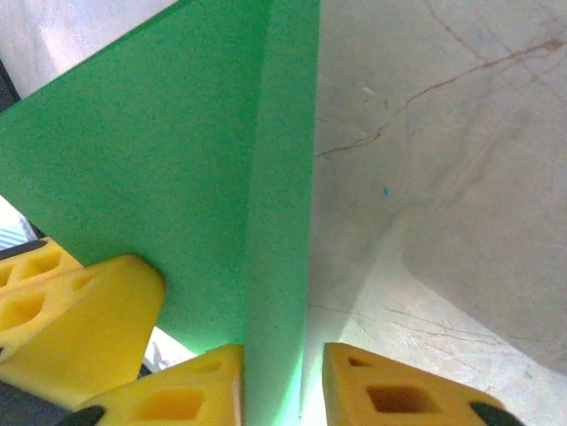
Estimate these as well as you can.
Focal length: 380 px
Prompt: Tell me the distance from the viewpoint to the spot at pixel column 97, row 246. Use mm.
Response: Approximately 97 mm.

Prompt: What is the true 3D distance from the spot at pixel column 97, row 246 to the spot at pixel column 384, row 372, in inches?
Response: 2.9 in

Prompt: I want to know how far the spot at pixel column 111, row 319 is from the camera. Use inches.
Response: Its depth is about 3.6 in.

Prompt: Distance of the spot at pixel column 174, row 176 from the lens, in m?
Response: That's 0.085 m.

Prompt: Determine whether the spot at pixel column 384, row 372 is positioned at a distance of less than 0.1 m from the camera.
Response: yes

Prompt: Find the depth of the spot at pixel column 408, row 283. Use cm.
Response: Roughly 10.1 cm from the viewpoint.

